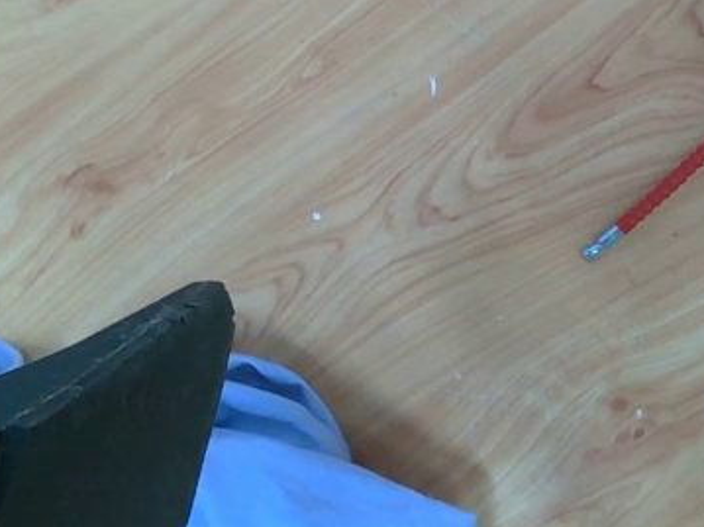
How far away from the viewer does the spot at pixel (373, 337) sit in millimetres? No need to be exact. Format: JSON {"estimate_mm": 312}
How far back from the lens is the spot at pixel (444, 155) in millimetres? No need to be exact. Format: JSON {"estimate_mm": 302}
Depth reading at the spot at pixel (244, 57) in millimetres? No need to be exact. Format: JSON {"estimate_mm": 331}
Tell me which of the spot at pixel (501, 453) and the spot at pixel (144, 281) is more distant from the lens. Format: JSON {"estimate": "spot at pixel (144, 281)"}
